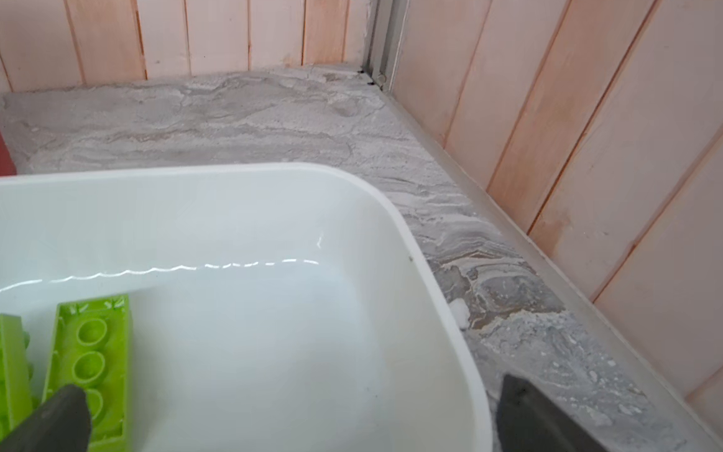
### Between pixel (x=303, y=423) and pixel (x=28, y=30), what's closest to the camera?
pixel (x=303, y=423)

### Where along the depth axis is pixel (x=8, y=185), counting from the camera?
about 18.0 centimeters

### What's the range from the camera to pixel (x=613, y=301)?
about 31.3 centimeters

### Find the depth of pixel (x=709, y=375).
about 27.0 centimeters

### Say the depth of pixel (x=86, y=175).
about 19.4 centimeters

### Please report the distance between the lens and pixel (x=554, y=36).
about 30.8 centimeters

